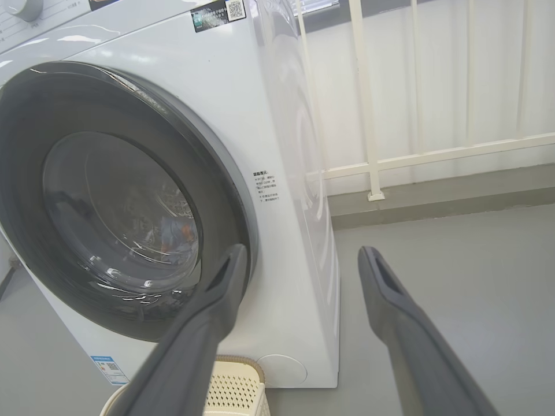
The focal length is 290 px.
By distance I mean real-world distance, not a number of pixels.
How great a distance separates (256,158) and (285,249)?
0.490ft

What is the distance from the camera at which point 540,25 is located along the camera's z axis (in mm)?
987

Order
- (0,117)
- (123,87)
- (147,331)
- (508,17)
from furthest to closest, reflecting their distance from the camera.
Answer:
(508,17) > (147,331) > (0,117) > (123,87)

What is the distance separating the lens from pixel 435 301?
74.6 cm

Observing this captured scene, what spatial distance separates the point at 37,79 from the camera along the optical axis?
1.264ft

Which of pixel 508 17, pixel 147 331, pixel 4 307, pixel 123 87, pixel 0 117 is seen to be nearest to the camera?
pixel 123 87

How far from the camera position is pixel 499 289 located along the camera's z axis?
2.379ft

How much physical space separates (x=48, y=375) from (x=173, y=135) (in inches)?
37.69

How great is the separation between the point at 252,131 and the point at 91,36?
0.806ft

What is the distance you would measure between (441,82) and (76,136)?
1.253 metres

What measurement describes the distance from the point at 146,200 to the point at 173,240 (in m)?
0.107

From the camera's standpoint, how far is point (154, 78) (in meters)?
0.392

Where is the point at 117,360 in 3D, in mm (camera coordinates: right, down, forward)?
(-386, 366, 665)

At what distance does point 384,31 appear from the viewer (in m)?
1.125

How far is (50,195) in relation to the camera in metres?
0.522

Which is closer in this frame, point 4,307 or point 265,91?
point 265,91

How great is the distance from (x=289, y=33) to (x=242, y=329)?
1.738 ft

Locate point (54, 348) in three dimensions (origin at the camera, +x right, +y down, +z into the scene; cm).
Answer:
(-77.6, 48.6, 96.5)

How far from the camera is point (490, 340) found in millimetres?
594

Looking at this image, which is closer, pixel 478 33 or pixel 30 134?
pixel 30 134

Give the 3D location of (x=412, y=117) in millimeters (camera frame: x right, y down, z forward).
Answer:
(576, -388, 1217)

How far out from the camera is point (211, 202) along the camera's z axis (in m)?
0.397

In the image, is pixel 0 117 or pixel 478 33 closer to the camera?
pixel 0 117
